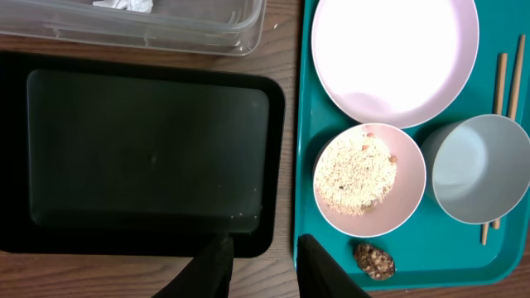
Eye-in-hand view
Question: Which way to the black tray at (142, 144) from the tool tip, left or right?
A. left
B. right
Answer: A

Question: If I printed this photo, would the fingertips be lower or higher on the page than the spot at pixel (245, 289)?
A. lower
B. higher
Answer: B

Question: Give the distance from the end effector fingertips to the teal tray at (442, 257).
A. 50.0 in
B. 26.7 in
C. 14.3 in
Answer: C

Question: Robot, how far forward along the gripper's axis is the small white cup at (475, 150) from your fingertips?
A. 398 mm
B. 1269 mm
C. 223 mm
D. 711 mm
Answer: C

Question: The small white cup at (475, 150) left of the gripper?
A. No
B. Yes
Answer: A

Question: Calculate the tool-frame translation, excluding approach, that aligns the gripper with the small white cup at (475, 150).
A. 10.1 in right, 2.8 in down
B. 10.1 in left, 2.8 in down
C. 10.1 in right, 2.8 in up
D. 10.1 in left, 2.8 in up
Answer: A

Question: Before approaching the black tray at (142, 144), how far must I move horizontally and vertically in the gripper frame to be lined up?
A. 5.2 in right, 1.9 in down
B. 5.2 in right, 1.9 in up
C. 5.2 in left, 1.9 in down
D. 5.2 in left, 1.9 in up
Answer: C

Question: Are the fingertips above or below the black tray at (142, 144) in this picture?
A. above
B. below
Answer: B

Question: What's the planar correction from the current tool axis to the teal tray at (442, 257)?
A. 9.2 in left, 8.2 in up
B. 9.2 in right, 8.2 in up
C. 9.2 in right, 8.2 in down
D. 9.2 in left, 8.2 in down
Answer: C

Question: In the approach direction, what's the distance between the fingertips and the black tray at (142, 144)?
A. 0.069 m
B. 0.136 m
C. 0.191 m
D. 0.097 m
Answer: C

